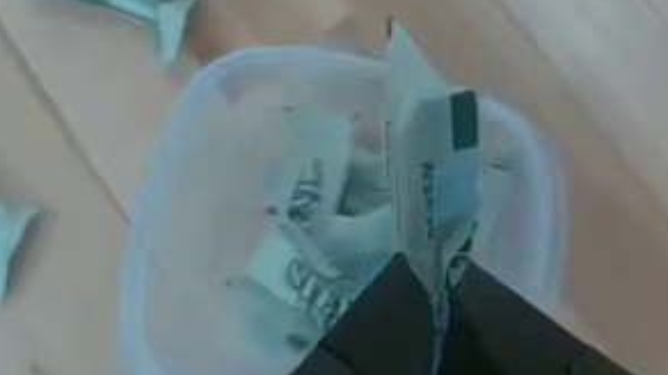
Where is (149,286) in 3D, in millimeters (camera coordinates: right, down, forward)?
(-53, 28, 217)

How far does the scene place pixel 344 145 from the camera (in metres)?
0.194

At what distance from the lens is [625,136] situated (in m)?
0.196

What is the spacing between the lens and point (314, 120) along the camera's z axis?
203mm

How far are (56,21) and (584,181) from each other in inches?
6.41

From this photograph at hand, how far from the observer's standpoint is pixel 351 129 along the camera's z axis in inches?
7.74

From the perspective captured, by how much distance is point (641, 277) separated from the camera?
0.195m

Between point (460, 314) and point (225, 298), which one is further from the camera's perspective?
point (225, 298)

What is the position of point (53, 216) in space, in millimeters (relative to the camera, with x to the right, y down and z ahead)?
(-84, 8, 227)

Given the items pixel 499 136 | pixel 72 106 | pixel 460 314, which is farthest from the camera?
pixel 72 106

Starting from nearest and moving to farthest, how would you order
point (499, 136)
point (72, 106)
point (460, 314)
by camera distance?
point (460, 314) < point (499, 136) < point (72, 106)

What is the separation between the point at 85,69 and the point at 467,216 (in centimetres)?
16.0

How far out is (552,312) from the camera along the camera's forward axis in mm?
199

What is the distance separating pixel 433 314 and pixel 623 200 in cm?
12.6

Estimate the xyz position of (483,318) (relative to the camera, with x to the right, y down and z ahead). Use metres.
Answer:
(0.017, 0.014, 0.083)

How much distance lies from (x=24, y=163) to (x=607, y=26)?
175mm

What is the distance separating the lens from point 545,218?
196 millimetres

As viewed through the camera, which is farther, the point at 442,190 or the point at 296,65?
the point at 296,65

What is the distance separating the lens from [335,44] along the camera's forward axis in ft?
0.693

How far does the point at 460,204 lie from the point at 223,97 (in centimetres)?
12.6

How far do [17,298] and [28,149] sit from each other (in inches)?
1.77

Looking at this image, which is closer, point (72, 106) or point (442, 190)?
point (442, 190)

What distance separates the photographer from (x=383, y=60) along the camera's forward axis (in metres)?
0.208
